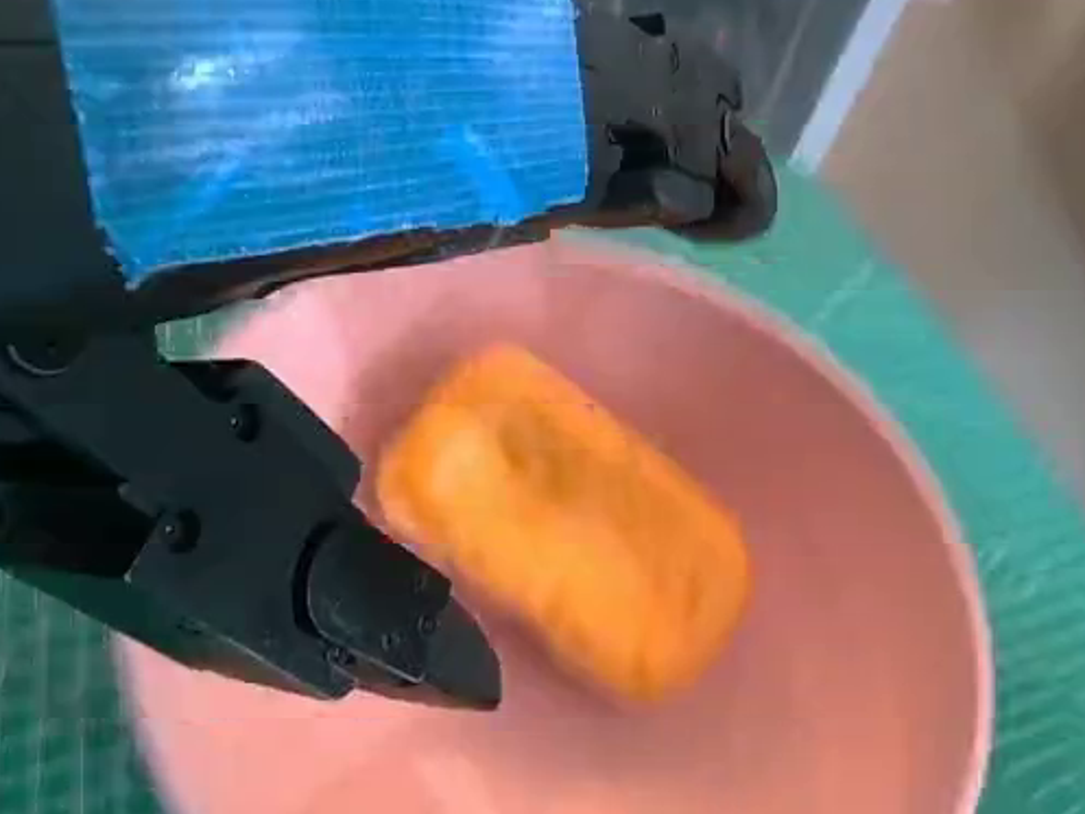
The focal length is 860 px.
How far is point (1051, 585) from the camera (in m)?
0.343
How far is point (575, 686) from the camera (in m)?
0.260
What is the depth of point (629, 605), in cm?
24.5
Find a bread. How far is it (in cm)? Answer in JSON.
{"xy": [562, 520], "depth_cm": 24.9}
